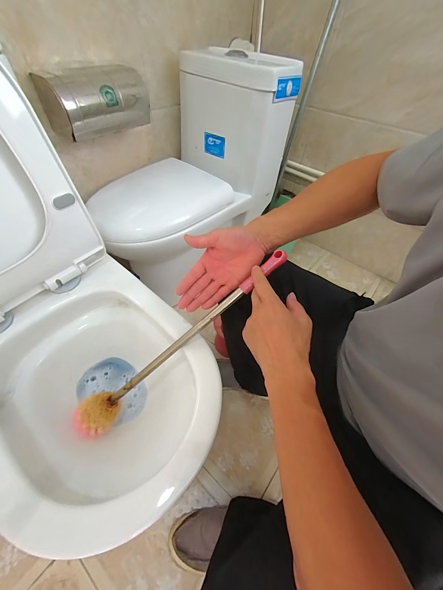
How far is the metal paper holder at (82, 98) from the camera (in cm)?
62.3
